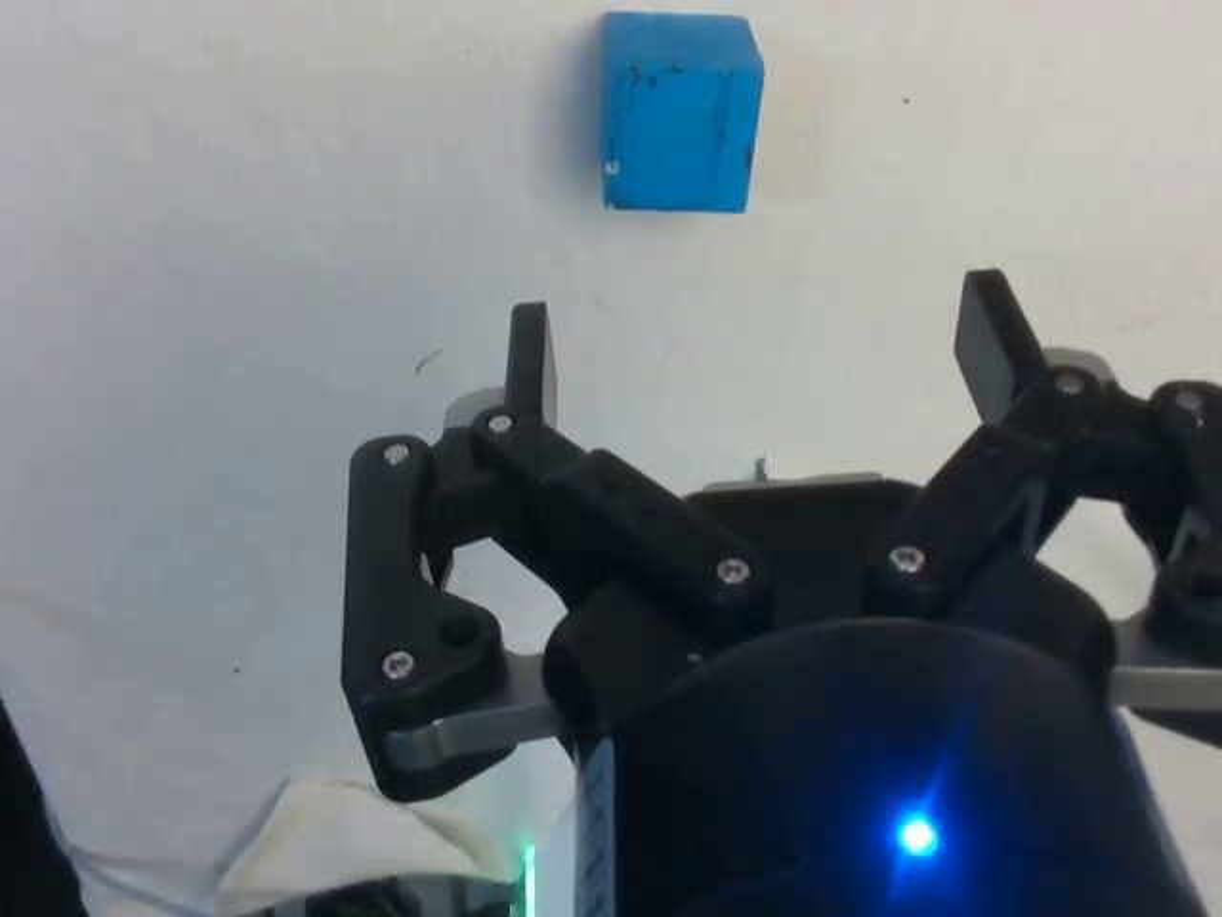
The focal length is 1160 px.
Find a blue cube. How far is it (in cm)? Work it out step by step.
Location: (682, 113)
Endpoints: (600, 110), (758, 115)
Span in pixels = √((758 − 600)² + (115 − 110)²) = 158 px
Actual span ≈ 5.1 cm
Depth = focal length × actual span / span in pixels = 1160 × 5.1 / 158 = 37.4 cm
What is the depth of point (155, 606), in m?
0.568
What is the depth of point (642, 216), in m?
0.448
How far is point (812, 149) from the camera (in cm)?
43.3
